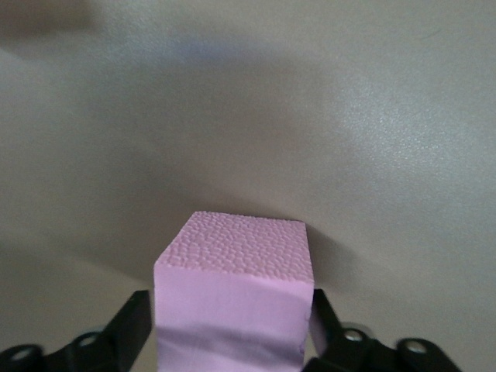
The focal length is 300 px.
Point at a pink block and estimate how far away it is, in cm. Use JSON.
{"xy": [235, 278], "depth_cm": 10.6}
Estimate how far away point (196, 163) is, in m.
0.16
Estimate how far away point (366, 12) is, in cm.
13.0
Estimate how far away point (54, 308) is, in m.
0.20
